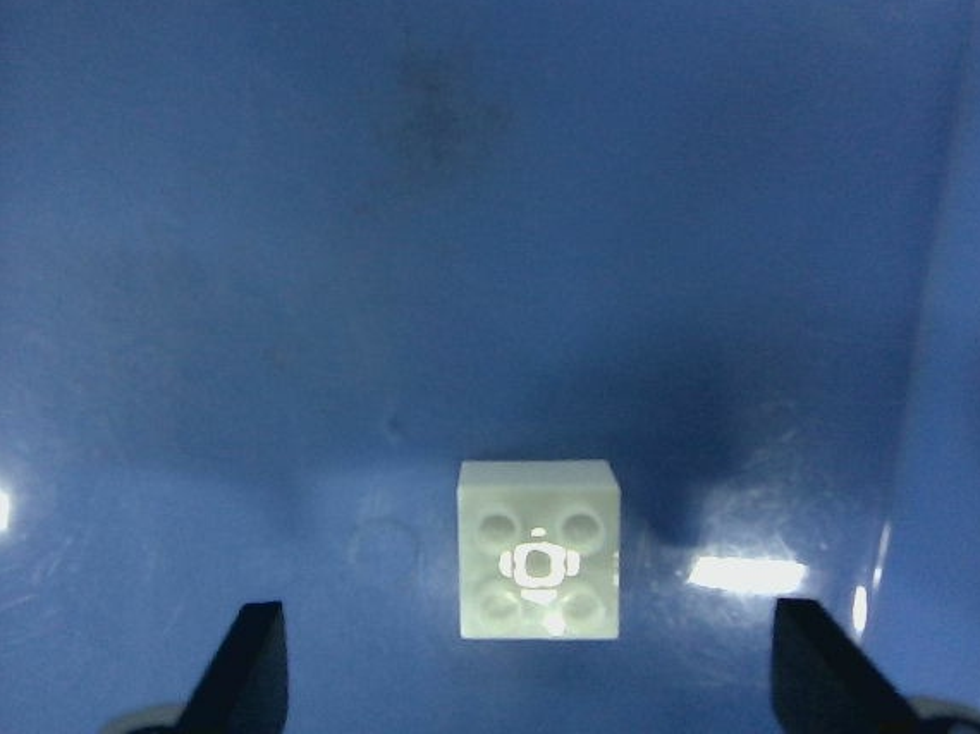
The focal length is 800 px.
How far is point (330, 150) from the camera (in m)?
0.17
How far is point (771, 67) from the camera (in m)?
0.16
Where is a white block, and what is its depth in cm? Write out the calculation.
Position in the image: (537, 519)
Endpoints: (539, 461), (539, 636)
Span in pixels = 636 − 461 = 175 px
Actual span ≈ 3.4 cm
Depth = focal length × actual span / span in pixels = 800 × 3.4 / 175 = 15.5 cm
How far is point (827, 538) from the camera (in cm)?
17.4
